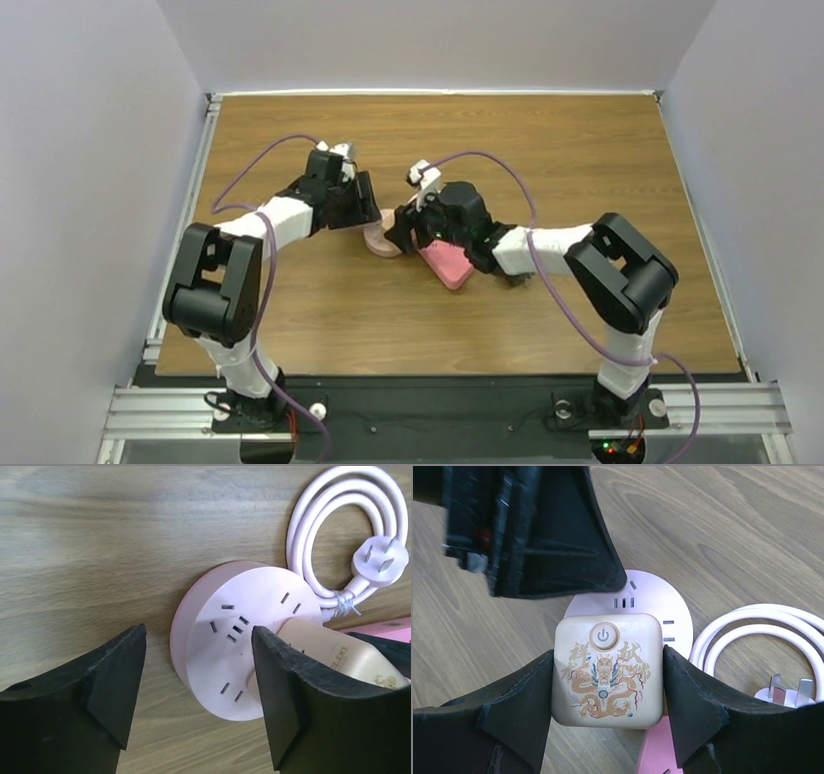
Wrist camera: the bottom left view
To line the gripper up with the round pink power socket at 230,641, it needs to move 0.7 inches to the right.
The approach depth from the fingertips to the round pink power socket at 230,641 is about 0.2 inches.
